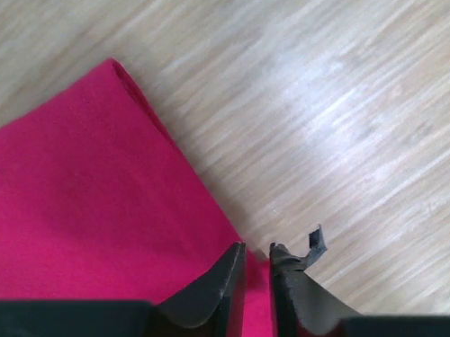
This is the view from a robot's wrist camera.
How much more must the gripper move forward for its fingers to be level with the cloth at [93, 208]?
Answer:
1.9 centimeters.
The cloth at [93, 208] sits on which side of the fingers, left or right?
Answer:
Left.
